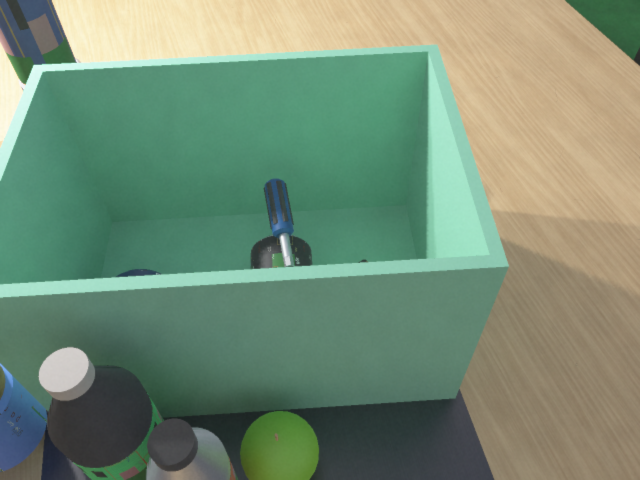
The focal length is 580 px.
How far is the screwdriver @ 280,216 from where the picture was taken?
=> 59 cm
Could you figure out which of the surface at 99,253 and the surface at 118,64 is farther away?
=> the surface at 99,253
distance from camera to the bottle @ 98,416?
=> 38 cm
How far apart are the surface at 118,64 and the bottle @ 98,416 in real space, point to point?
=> 33 cm
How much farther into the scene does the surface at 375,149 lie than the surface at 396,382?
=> 11 cm
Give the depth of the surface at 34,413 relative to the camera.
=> 53 cm
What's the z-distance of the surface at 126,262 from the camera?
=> 67 cm
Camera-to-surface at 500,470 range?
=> 53 cm
